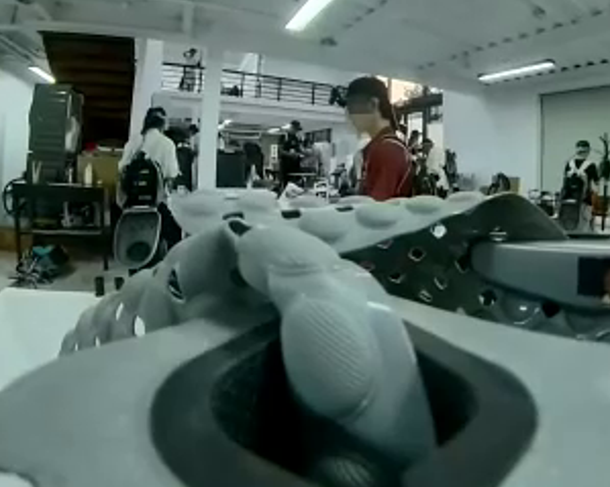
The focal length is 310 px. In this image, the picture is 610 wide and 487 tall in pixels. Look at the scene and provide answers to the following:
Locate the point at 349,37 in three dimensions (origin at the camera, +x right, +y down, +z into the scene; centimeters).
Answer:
(54.7, -261.8, 332.4)

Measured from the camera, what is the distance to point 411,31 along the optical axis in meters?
3.01

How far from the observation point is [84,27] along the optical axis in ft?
8.59

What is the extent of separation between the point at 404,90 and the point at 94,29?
4.84 m

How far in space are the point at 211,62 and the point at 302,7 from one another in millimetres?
1649

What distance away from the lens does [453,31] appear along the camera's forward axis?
9.403 ft

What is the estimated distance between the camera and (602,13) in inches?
69.07

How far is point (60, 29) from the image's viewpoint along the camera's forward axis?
100.65 inches

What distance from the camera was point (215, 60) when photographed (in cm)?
325.7

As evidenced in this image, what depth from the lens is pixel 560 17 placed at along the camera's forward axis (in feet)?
6.76

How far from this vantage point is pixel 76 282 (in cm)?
259.7

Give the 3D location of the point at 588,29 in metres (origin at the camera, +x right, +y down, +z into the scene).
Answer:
(3.182, -2.173, 2.024)

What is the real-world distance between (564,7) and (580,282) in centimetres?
381.3

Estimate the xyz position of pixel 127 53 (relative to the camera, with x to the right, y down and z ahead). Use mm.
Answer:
(-2483, -2375, 3355)

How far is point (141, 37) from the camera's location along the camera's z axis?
288.1 centimetres
